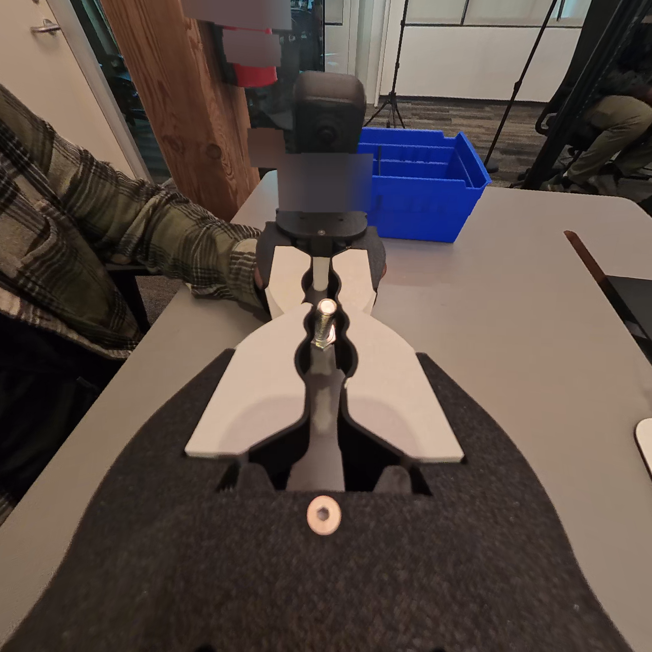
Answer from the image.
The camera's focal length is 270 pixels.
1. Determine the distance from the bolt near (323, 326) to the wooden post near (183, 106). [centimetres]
71.4 cm
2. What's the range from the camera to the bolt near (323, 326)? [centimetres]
14.2 cm
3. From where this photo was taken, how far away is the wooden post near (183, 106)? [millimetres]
586 mm
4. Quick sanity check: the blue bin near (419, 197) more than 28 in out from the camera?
no
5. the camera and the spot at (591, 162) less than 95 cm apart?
no
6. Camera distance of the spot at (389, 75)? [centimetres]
380.3 cm
